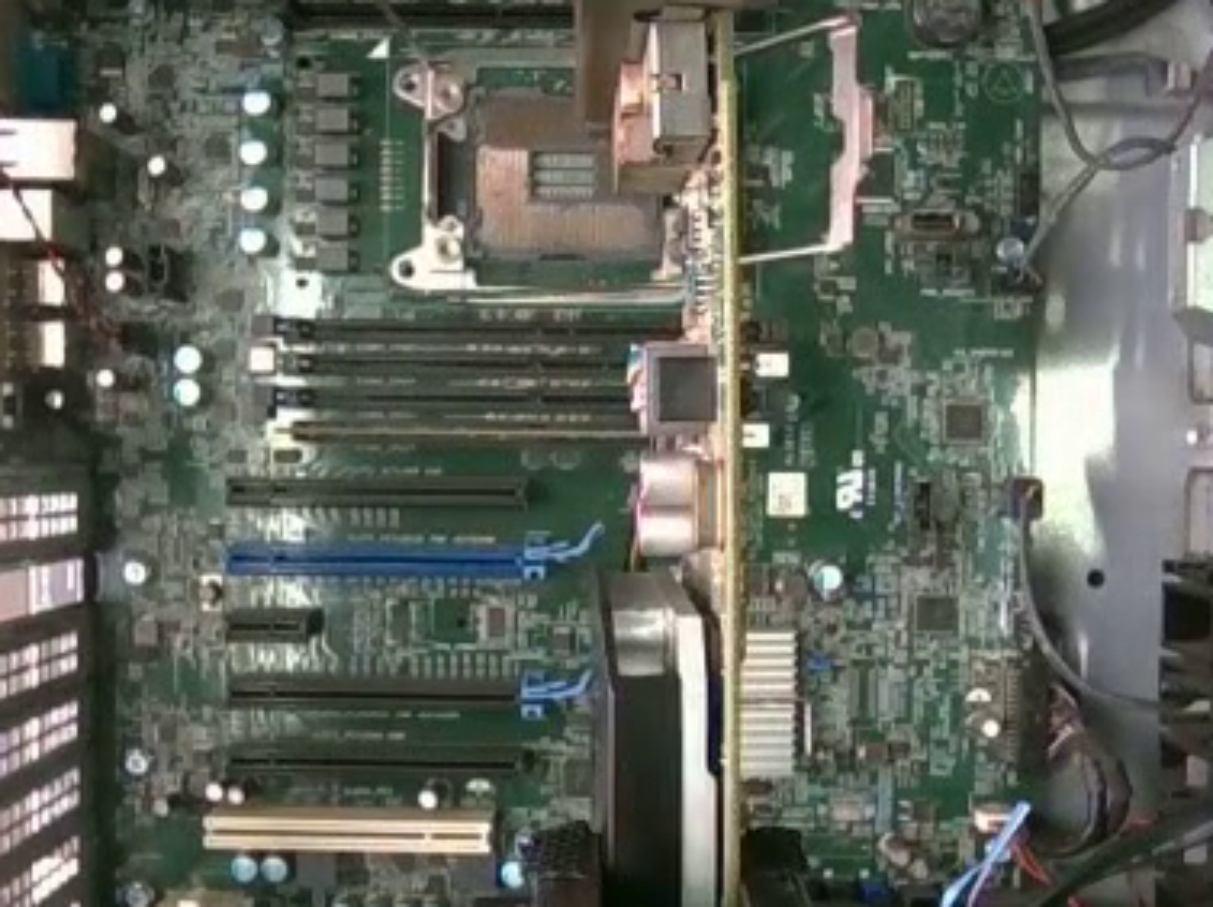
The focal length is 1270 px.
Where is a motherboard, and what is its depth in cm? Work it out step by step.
Location: (416, 358)
Opposite edges: (94, 406), (1027, 406)
Size in pixels = 1027 − 94 = 933 px
Actual size ≈ 28.3 cm
Distance from the camera = focal length × actual size ÷ size in pixels = 1270 × 28.3 ÷ 933 = 38.5 cm
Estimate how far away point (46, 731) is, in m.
0.35
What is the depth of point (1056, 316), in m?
0.39
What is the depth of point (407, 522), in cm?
38.4
